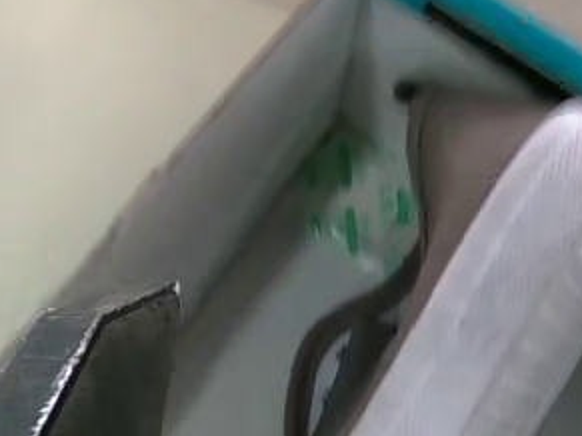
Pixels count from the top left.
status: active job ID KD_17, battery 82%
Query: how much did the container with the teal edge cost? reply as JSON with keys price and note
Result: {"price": null, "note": "can't tell the price from a photo"}
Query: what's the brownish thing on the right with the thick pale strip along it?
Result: It's a shoe.
Query: what is distance between pixel (443,373) and the whitish sole located at (479,347)
Result: 0.8 cm
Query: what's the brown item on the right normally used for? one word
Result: Walking
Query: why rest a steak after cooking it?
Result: so it keeps its juices
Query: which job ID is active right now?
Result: The active job ID is KD_17.
